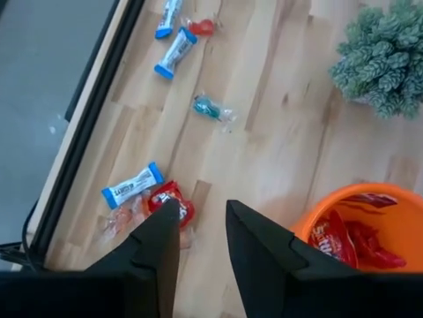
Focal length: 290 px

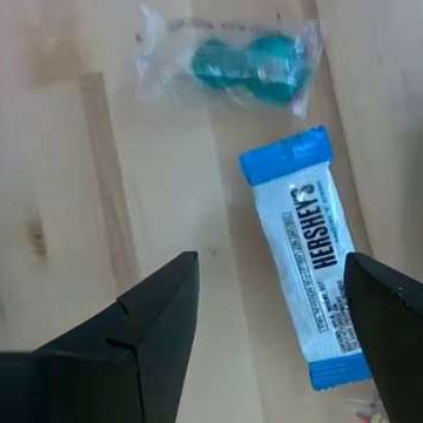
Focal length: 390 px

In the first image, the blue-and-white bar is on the left.
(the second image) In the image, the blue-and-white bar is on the right.
